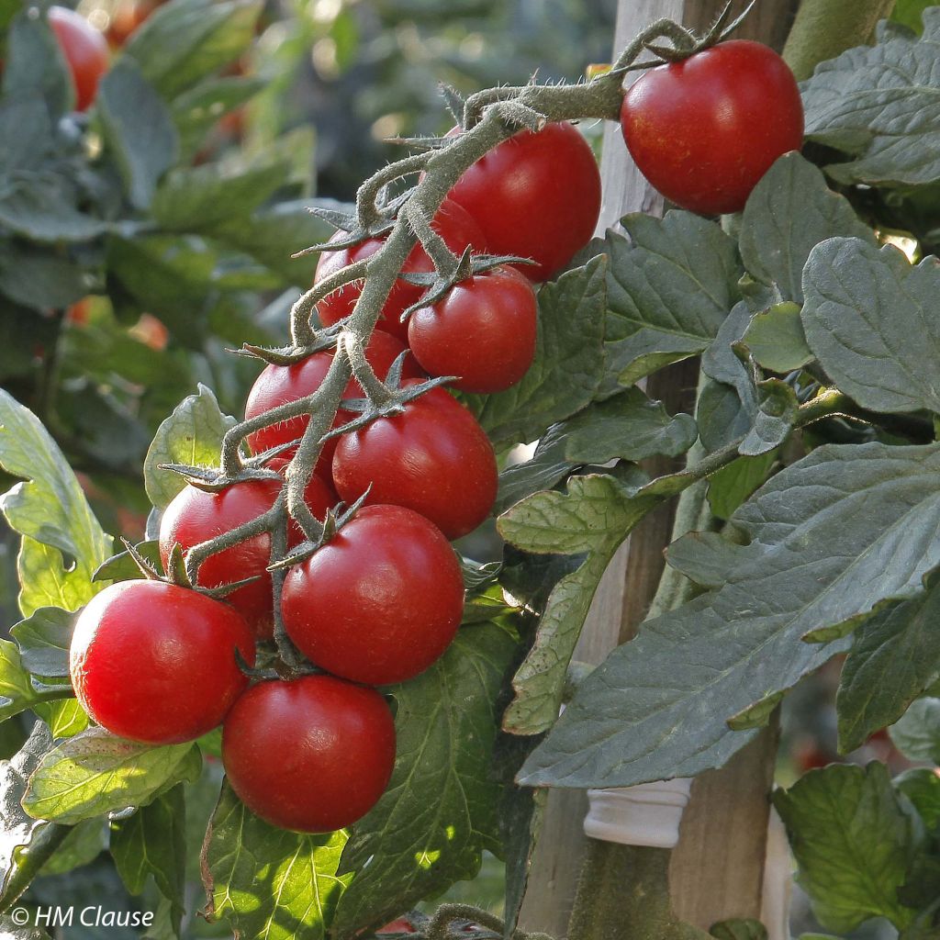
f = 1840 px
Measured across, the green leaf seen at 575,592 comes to 0.8in.
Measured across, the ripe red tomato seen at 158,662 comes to 1.4in.
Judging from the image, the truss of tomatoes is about 6.8in long.
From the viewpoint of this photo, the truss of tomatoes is 14.2in away.
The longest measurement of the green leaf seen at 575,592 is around 2.0in.
